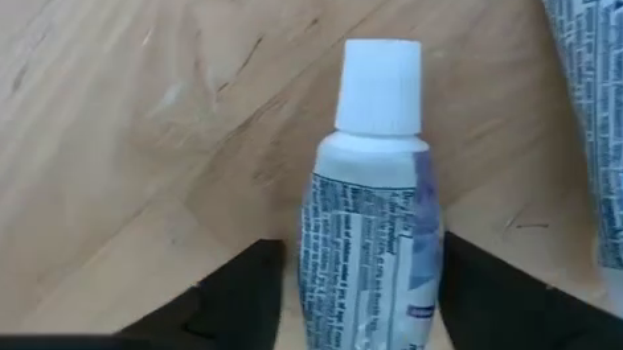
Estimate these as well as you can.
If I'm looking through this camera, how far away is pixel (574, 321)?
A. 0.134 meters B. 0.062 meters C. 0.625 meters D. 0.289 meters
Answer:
B.
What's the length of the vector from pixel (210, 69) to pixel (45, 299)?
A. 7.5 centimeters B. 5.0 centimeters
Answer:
A.
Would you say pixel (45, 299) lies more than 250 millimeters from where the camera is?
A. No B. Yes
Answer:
A.
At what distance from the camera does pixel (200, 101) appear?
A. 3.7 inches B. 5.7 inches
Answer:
A.
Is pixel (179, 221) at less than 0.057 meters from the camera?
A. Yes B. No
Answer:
B.
